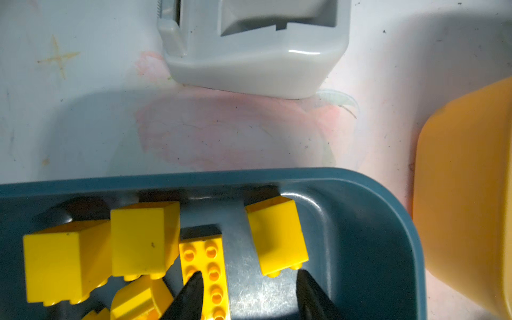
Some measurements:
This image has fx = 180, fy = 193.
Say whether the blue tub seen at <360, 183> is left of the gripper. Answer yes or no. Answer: no
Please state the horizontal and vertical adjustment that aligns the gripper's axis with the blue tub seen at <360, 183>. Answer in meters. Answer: right by 0.053 meters; up by 0.045 meters
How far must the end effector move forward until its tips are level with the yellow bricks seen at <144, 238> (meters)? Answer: 0.023 meters
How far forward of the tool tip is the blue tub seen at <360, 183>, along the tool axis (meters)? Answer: 0.011 meters
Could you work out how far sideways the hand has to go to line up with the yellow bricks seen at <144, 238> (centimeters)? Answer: left by 6.5 centimeters
